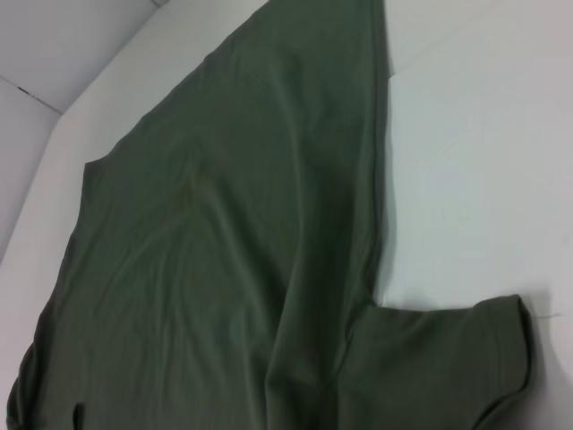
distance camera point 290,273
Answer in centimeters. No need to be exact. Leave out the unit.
35
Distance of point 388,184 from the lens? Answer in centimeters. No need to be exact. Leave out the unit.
33
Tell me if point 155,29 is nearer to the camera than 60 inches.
Yes.
